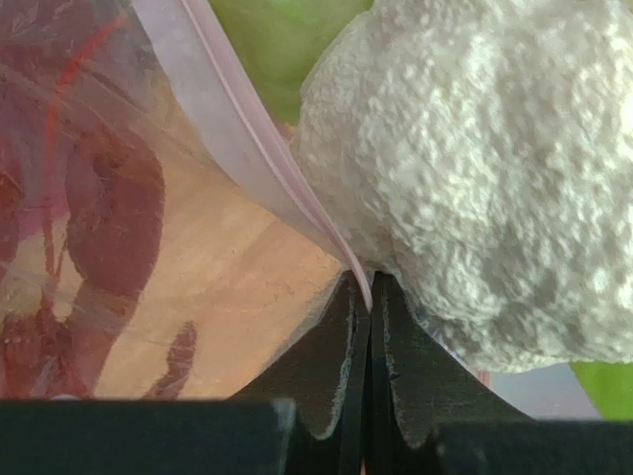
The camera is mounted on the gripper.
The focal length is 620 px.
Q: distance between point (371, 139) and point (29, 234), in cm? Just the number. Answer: 23
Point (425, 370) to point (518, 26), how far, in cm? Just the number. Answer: 6
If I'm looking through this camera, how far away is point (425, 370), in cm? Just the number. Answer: 9
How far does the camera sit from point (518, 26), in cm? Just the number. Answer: 10
